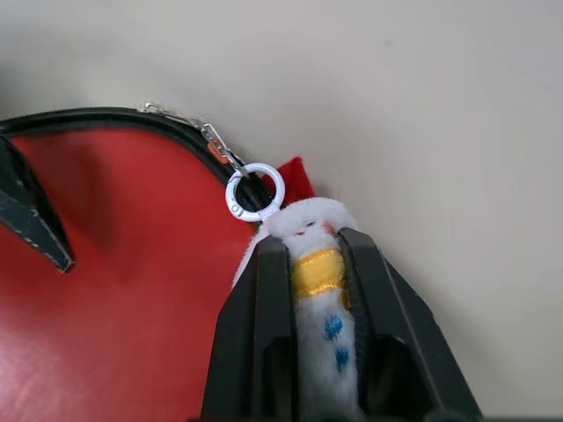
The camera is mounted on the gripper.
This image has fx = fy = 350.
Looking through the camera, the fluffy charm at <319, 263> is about 8 cm away.
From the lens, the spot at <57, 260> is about 11 cm away.
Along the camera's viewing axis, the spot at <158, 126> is 14 cm out.
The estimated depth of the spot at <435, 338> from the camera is 6 cm.
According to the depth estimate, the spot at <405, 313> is 6 cm from the camera.
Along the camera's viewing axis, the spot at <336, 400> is 7 cm out.
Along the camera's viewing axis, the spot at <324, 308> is 7 cm out.
